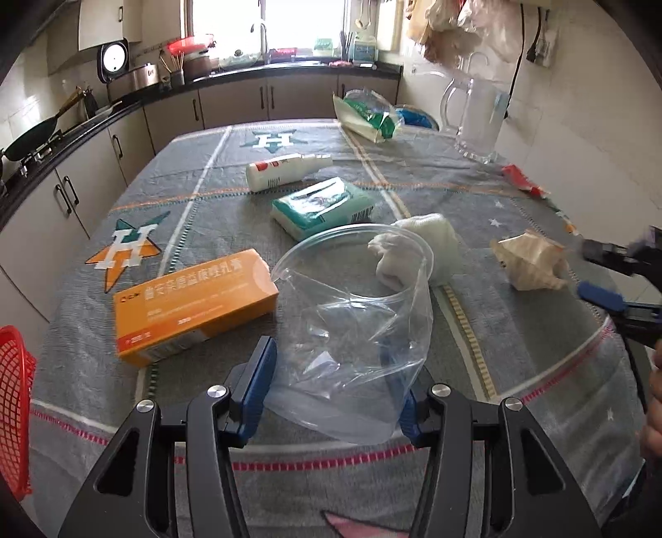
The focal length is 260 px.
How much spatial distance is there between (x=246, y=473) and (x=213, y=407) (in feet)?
0.21

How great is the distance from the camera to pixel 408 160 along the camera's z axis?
33.1 centimetres

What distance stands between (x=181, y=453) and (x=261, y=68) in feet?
4.76

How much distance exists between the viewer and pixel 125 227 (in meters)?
0.21

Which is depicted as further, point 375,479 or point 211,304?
point 211,304

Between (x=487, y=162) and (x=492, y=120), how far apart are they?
0.282 feet

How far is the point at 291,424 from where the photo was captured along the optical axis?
4.50 inches

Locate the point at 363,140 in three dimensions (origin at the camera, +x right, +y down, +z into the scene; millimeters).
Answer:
(56, -223, 373)

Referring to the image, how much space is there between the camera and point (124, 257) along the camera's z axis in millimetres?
180

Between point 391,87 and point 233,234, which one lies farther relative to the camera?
point 391,87

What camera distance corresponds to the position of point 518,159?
19.42 inches

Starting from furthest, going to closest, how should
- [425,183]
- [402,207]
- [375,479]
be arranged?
[425,183] → [402,207] → [375,479]

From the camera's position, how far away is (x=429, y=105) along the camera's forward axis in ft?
2.84

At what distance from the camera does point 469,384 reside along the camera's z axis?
13.0 cm

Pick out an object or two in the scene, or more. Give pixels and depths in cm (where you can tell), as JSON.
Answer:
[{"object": "orange box", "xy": [195, 306], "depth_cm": 12.7}, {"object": "clear plastic bag", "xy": [356, 327]}]

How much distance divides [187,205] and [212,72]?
67.60 inches

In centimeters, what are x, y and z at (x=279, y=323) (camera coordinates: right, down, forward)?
(-3.0, 2.9, 15.0)

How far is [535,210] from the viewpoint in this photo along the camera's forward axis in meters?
0.28
